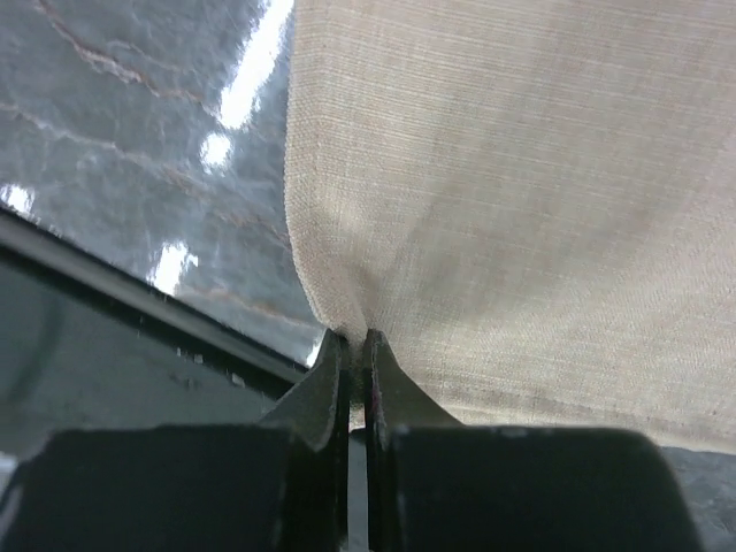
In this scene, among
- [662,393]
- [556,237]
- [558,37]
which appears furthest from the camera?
[662,393]

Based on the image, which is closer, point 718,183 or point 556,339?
point 718,183

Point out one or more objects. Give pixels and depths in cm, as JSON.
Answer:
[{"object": "cloth", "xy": [518, 196], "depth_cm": 13.1}]

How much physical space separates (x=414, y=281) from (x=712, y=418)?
124 mm

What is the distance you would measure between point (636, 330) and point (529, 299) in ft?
0.13

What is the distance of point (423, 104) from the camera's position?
0.12 meters

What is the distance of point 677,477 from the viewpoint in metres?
0.18

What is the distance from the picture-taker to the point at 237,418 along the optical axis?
7.50 inches

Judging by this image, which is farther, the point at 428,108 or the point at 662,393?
the point at 662,393

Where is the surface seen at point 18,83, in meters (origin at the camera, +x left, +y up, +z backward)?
(0.100, 0.056, -0.129)

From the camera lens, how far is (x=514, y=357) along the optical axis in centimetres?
15.8

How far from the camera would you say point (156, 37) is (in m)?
0.12

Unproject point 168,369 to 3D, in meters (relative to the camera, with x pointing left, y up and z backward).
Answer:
(0.080, -0.037, -0.180)

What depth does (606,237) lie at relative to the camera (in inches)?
5.32

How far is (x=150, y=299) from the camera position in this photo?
16.6cm

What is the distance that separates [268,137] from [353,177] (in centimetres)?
2.7

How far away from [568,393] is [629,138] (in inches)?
3.61

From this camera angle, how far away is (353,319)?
0.471 feet
